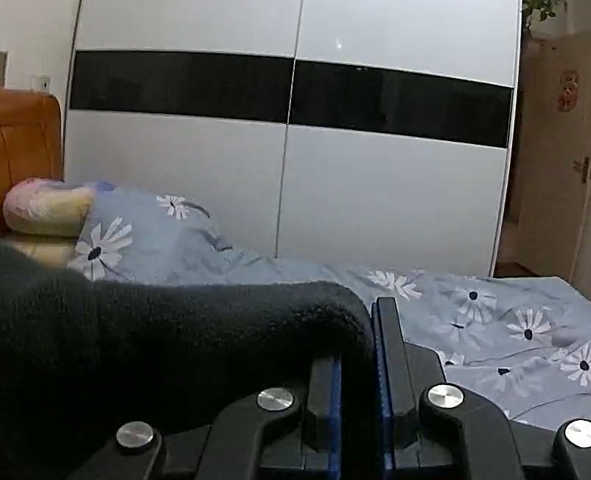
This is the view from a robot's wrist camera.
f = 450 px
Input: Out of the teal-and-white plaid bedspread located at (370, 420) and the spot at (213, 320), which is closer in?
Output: I don't see a teal-and-white plaid bedspread.
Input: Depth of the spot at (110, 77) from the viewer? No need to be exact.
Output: About 6 feet.
